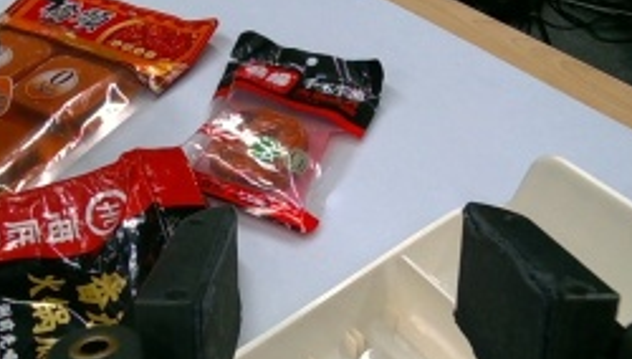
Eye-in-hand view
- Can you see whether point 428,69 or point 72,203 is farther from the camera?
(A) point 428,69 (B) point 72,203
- A
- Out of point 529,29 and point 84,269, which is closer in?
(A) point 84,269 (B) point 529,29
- A
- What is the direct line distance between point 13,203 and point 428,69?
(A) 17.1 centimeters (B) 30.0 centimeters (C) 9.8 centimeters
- B
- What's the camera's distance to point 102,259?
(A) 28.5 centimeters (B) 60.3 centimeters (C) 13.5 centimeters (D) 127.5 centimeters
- A
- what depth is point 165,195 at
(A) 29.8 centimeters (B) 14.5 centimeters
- A
